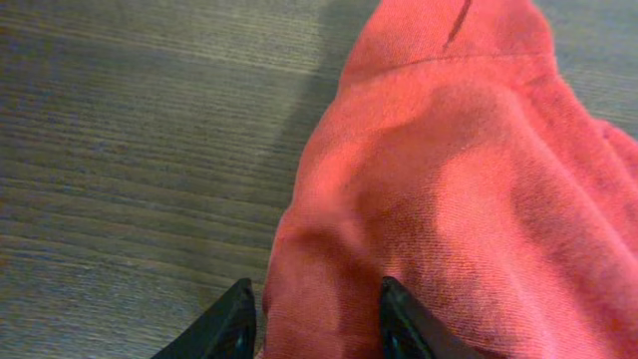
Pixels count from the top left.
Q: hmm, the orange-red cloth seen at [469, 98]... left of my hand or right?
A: right
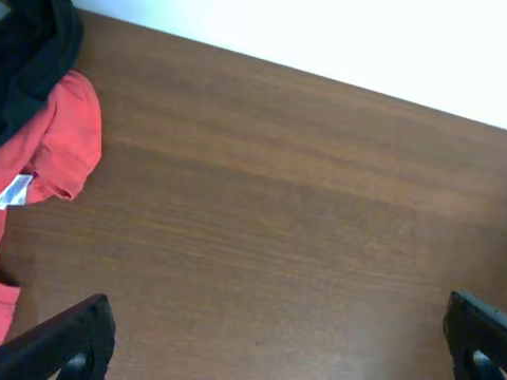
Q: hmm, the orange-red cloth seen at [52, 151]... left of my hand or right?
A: left
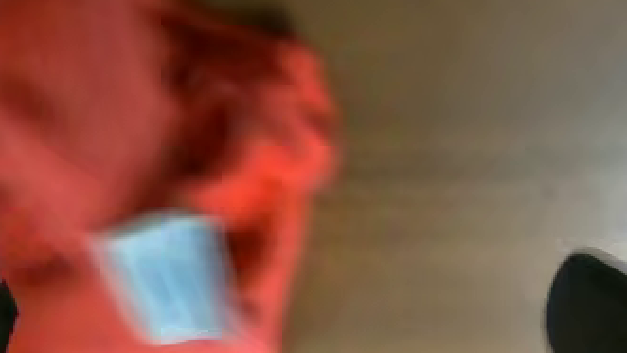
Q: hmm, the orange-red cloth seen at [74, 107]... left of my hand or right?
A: left
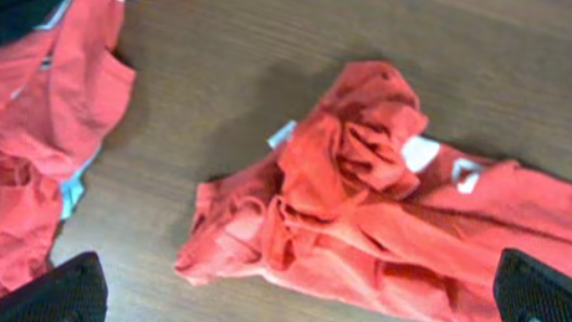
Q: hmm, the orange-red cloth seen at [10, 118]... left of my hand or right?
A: left
